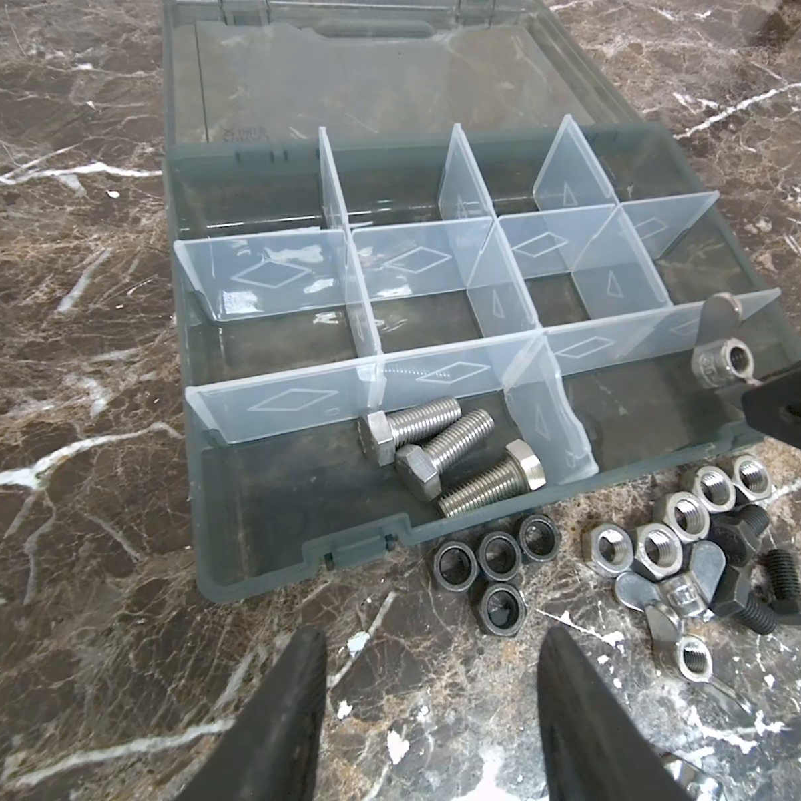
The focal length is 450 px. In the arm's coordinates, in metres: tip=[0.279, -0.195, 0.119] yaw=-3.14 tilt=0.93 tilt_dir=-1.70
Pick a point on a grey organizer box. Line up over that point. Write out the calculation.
Grey organizer box: at (456, 282)
Spot straight below the gripper: (381, 647)
Error right in the picture: about 0.034 m
Error up in the picture: about 0.177 m
Picture right, in the arm's axes = (cos(yaw), sin(yaw)) = (cos(-3.14), sin(-3.14)) = (-1.000, -0.002)
Picture up, in the arm's axes = (-sin(yaw), cos(yaw)) = (0.002, -1.000)
Move = error right * picture right + error up * picture up = 0.034 * (-1.000, -0.002) + 0.177 * (0.002, -1.000) = (-0.034, -0.177) m
New position = tip + move = (0.279, -0.195) + (-0.034, -0.177) = (0.245, -0.372) m
Length of the move = sqrt((-0.034)^2 + (-0.177)^2) = 0.180 m
Lined up before the move (within 0.02 m)? 0.180 >= 0.02, so no
